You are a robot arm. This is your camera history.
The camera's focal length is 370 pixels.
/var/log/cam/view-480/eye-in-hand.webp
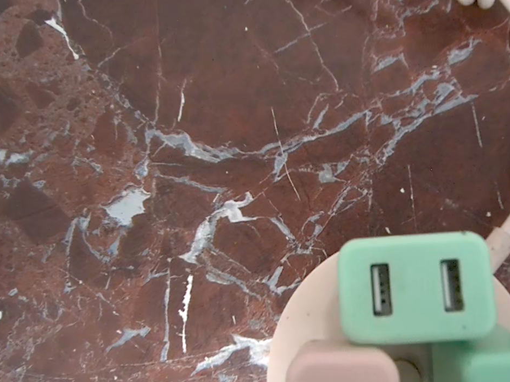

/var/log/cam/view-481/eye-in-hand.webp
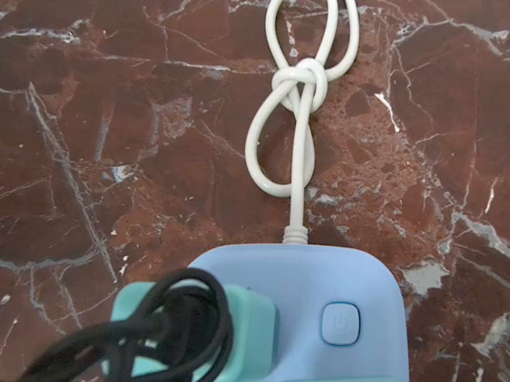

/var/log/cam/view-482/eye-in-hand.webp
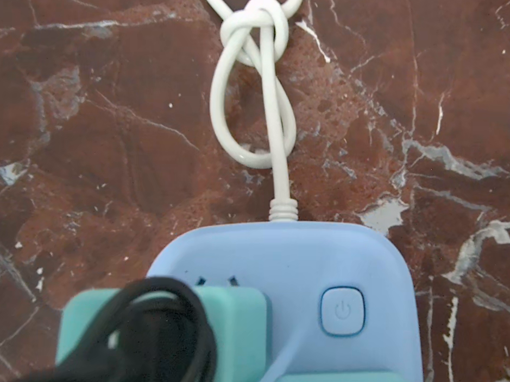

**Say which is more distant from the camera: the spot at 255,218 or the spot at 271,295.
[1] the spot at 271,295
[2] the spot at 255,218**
2

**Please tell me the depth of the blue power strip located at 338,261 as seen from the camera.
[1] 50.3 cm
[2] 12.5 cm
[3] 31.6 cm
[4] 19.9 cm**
2

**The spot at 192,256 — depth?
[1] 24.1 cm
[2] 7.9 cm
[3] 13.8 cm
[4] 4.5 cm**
3

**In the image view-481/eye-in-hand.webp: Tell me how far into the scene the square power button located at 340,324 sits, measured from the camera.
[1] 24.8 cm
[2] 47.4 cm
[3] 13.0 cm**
3

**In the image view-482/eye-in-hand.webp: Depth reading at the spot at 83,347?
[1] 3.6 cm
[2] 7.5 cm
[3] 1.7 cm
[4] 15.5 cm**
2

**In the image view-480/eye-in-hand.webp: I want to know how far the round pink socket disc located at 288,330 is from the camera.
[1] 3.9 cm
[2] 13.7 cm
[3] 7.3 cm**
2

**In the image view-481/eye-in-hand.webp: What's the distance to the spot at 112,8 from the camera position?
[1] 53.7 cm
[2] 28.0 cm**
2

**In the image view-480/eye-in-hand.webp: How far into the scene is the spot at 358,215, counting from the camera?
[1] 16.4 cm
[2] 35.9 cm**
1

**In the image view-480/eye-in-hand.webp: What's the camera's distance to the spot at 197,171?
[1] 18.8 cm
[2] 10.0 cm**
1

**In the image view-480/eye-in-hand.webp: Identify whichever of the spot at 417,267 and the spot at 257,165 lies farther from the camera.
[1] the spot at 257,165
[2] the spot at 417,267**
1

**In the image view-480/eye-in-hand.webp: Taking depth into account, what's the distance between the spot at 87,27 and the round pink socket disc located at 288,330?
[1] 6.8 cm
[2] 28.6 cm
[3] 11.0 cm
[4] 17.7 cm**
4

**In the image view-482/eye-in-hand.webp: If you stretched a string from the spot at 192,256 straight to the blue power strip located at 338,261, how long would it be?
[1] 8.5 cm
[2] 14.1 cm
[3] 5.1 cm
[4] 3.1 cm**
3

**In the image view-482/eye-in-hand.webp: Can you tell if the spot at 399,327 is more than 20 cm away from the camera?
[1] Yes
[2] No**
2

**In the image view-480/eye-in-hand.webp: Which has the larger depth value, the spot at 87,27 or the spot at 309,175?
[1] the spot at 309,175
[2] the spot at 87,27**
2

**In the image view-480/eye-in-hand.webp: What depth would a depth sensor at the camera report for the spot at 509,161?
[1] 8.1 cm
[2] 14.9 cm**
2

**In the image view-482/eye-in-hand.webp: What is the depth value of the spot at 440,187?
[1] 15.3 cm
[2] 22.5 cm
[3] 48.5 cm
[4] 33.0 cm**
1

